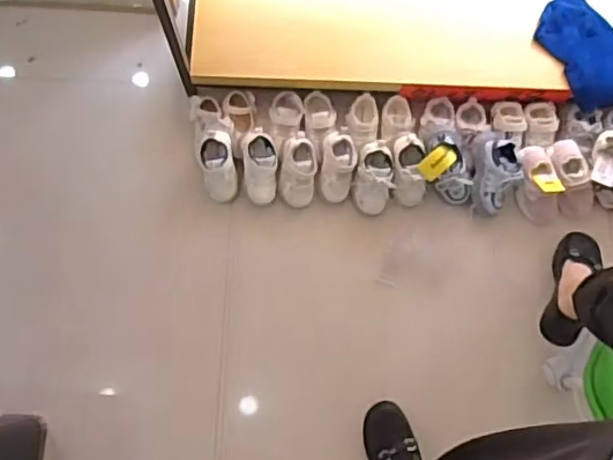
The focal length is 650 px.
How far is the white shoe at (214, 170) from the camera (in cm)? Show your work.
Opposite edges: (209, 129), (224, 203)
Real span across the view ~ 15.2 cm
Span in pixels = sqrt((224 - 209)**2 + (203 - 129)**2) = 76 px
Distance = focal length * real span / span in pixels = 650 * 15.2 / 76 = 130.0 cm
